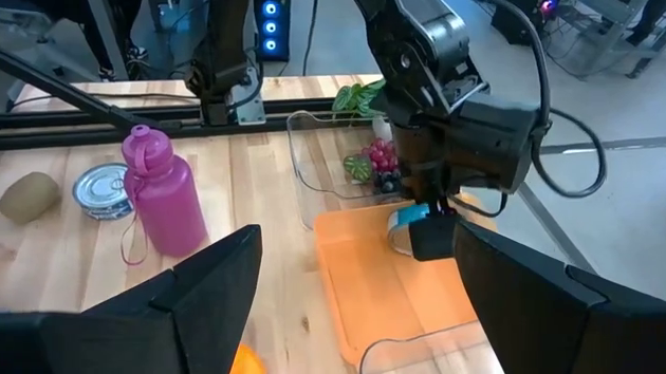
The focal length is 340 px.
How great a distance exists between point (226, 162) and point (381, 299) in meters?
0.34

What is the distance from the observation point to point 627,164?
6.856 feet

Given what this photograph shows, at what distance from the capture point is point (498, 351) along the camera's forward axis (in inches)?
3.37

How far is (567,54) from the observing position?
9.373 ft

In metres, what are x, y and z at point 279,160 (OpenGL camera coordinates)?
(-0.094, 0.048, -0.610)

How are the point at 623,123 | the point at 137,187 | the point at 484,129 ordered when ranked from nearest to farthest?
1. the point at 484,129
2. the point at 137,187
3. the point at 623,123

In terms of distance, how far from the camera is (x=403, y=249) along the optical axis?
49.3 cm

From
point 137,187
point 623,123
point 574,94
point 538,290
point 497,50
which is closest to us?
point 538,290

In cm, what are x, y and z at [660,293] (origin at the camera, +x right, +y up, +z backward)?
(144.6, -47.0, -151.3)

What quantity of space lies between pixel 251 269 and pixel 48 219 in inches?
21.22

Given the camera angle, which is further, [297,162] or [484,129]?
[297,162]

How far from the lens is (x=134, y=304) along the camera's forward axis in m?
0.06

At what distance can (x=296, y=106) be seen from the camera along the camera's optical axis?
0.69 meters

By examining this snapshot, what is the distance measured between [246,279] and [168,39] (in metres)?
2.74

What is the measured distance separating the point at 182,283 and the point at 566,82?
3325 millimetres

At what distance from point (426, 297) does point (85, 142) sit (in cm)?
60.0

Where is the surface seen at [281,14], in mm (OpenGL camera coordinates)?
(-324, 1094, -2156)

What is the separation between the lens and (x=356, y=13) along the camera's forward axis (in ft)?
10.23

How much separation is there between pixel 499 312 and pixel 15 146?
72.9 centimetres

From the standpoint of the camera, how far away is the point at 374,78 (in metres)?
0.80

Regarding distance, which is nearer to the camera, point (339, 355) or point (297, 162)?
point (339, 355)

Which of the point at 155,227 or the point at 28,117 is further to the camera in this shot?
the point at 28,117

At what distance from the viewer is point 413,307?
0.46 metres
